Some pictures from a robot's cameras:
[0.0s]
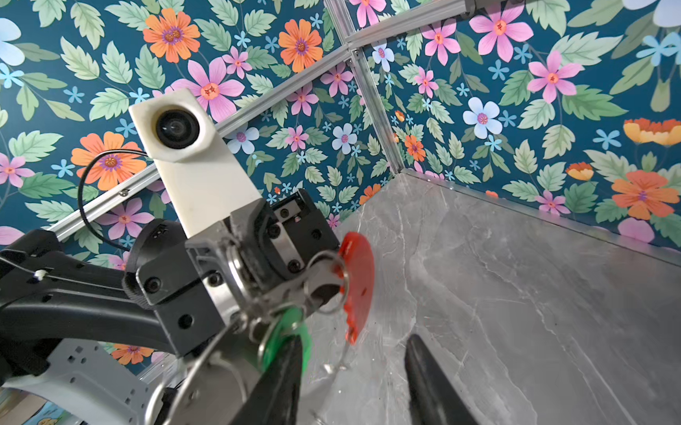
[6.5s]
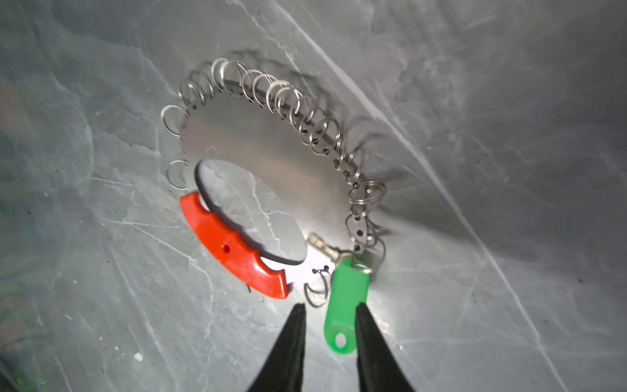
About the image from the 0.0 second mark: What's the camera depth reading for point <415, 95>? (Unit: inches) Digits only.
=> 26
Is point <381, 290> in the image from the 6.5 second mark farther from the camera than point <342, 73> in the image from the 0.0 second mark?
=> no
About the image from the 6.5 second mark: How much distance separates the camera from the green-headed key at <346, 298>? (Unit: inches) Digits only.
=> 5
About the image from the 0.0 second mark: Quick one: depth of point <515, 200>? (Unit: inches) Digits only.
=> 23
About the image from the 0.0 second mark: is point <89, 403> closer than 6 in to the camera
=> no
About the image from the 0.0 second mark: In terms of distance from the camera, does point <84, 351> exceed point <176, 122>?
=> yes
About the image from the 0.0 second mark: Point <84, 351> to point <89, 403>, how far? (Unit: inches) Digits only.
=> 2
